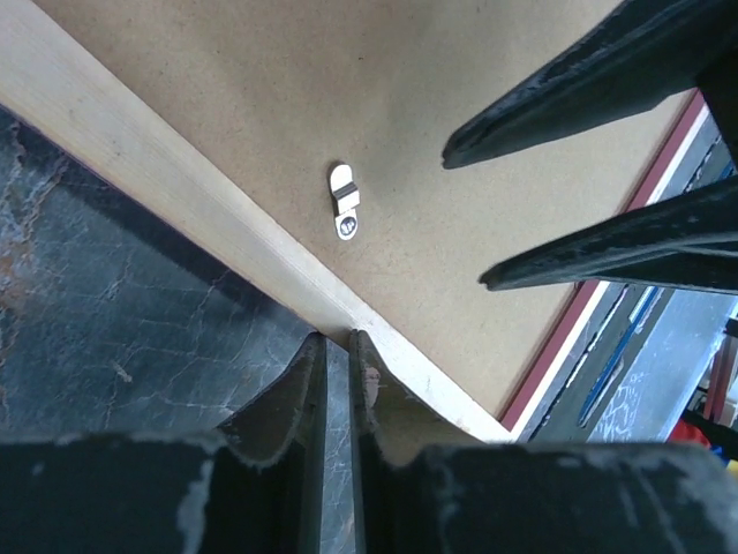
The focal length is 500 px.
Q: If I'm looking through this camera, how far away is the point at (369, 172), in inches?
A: 5.7in
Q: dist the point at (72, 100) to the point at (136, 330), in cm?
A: 6.1cm
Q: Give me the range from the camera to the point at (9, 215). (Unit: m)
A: 0.093m
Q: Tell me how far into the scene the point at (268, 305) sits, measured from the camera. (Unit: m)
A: 0.147m
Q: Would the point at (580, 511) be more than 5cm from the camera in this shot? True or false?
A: False
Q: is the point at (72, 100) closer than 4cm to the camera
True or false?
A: False
